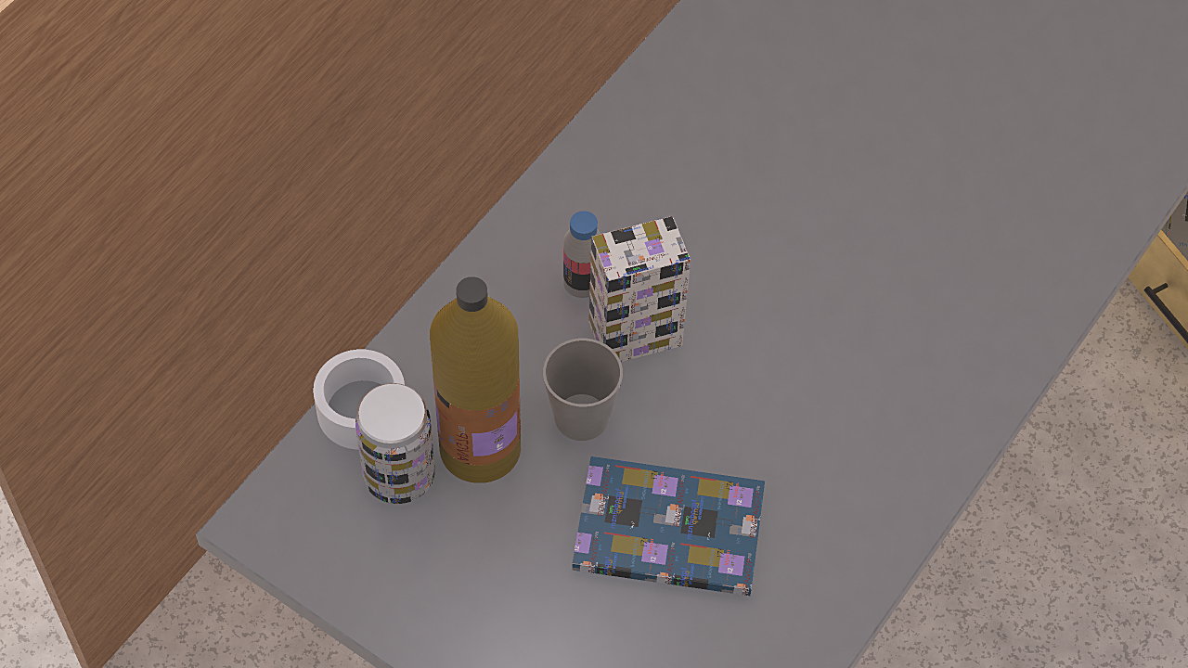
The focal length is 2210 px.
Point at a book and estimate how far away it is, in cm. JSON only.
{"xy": [669, 526], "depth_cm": 232.0}
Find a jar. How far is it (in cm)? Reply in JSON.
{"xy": [395, 443], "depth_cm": 223.7}
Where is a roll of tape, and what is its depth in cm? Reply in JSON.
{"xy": [342, 376], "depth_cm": 240.6}
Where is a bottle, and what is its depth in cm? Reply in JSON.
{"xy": [578, 253], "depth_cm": 241.7}
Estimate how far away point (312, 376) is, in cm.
320.1
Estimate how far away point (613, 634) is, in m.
2.271
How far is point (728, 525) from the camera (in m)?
2.322
